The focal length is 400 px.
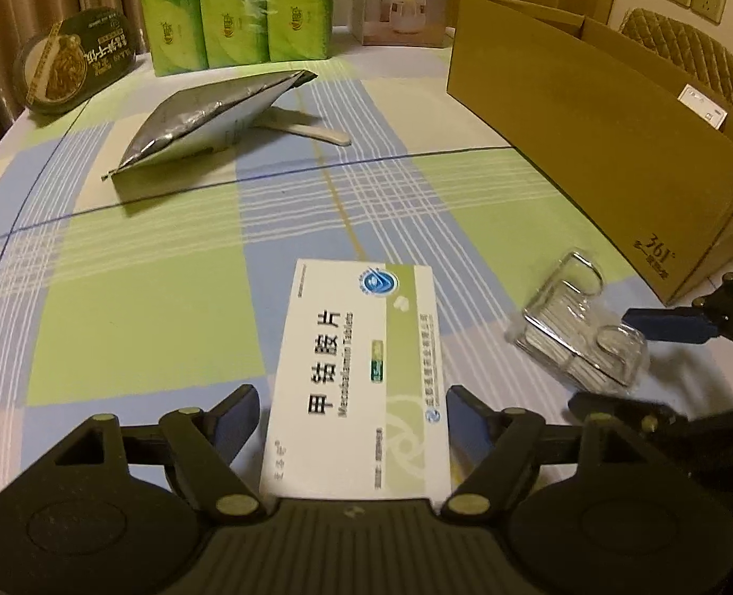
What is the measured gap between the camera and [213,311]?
20.9 cm

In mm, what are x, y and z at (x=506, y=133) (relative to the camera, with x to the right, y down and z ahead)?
(137, -159, 348)

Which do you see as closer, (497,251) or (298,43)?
(497,251)

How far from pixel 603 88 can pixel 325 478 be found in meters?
0.299

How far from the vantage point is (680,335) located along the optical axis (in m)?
0.155

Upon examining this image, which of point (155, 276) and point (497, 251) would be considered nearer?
point (155, 276)

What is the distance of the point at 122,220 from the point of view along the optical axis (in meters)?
0.253

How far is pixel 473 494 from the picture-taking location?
0.211 feet

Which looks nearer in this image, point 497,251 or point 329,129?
point 497,251

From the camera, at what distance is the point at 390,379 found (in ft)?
0.463

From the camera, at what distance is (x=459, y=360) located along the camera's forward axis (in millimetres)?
199

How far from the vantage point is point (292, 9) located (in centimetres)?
39.8

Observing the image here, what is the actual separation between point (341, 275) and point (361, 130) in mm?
225

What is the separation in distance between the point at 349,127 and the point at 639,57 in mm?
371

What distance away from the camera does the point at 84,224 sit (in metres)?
0.248

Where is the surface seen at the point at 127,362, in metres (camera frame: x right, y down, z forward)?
(-0.127, 0.035, 0.183)

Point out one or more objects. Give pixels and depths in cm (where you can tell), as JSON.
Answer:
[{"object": "open cardboard box", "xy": [599, 144], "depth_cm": 24.8}, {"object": "silver foil pouch", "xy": [201, 117], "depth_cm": 25.9}, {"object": "wooden spoon", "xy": [307, 131], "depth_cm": 32.7}, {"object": "round dark tin", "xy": [75, 59], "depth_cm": 34.9}, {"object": "humidifier carton", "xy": [404, 0], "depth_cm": 46.2}, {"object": "case", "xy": [579, 323]}]

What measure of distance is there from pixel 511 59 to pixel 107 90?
0.510m
